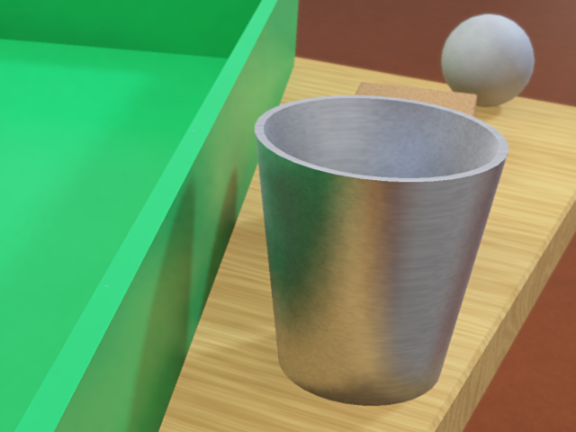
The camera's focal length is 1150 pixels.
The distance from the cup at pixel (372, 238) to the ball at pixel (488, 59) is 35.1cm.
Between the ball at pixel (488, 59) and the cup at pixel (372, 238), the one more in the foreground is the cup.
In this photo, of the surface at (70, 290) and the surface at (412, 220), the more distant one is the surface at (70, 290).
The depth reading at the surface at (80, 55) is 76.4cm.
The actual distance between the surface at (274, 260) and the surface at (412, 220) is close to 5.7cm.
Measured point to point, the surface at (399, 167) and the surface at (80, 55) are 38.7cm apart.
